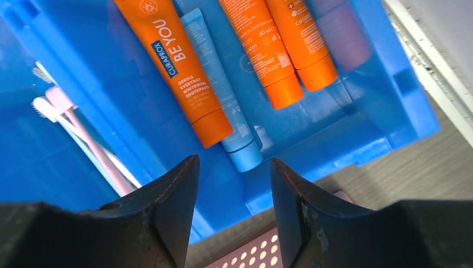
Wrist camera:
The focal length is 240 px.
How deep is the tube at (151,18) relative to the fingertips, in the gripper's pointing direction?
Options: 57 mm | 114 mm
114 mm
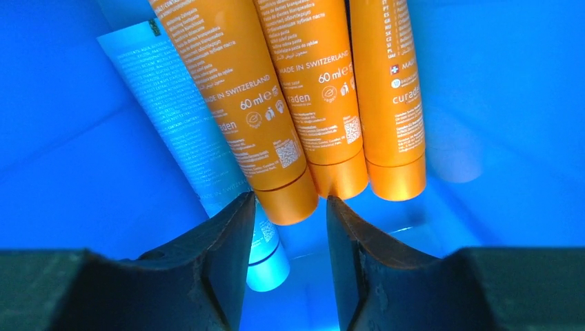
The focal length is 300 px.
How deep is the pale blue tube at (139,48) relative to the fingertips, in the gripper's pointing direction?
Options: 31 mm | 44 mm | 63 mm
31 mm
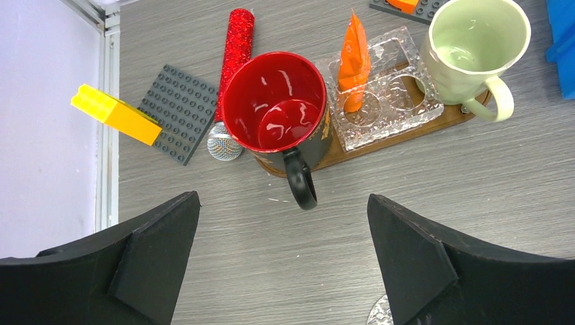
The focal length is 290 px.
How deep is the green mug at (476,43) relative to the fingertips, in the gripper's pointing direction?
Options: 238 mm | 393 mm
238 mm
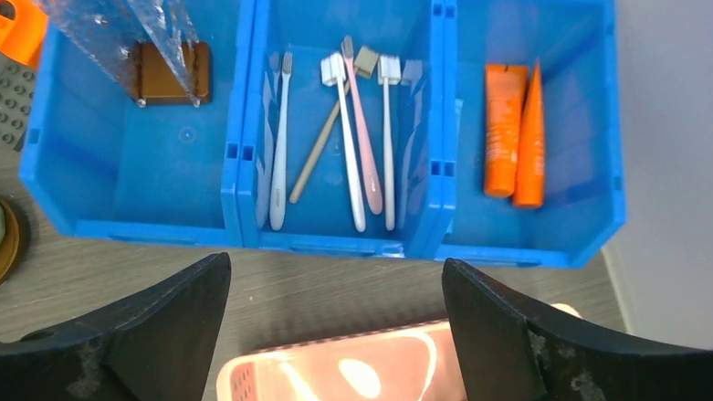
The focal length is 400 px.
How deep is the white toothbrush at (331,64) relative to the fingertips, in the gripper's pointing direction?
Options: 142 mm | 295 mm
295 mm
